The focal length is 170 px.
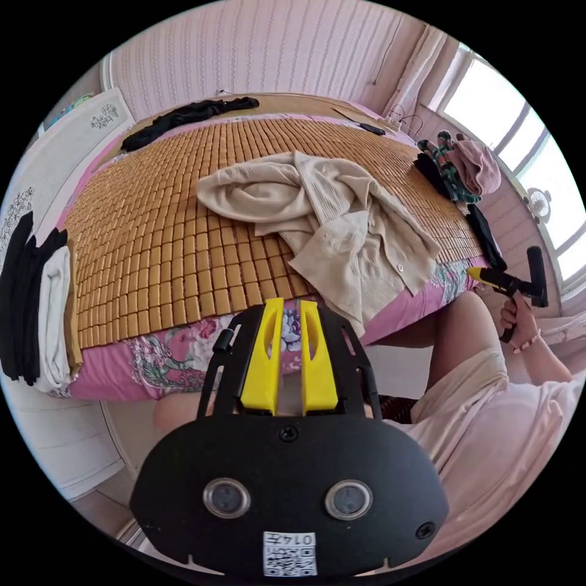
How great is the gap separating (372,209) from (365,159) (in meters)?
0.324

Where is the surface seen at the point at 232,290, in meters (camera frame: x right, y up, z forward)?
(-0.099, 0.014, 0.259)

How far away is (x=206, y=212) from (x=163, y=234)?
0.098m

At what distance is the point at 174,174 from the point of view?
32.3 centimetres

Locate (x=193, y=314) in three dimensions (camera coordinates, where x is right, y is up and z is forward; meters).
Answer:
(-0.157, -0.023, 0.238)

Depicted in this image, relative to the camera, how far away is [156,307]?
23.2 centimetres

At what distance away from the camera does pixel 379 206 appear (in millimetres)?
337

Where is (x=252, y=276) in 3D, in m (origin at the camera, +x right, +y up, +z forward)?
(-0.069, 0.036, 0.272)

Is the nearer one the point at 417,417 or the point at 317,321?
the point at 317,321

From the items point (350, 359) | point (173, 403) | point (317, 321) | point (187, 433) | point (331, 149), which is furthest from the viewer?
point (331, 149)

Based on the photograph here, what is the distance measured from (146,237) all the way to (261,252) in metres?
0.255

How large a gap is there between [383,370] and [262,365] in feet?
3.165

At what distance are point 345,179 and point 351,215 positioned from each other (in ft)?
0.312

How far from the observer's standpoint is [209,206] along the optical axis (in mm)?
282

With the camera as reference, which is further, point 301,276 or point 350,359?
point 301,276

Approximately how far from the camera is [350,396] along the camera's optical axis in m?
0.062

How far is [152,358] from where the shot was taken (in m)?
0.213

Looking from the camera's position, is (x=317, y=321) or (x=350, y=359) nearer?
(x=350, y=359)

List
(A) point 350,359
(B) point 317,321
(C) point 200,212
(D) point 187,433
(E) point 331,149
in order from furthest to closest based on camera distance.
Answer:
(E) point 331,149
(C) point 200,212
(B) point 317,321
(A) point 350,359
(D) point 187,433

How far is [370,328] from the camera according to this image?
296mm

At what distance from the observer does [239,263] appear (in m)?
0.278

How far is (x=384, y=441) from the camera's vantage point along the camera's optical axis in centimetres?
4.1

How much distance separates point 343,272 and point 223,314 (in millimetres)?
204
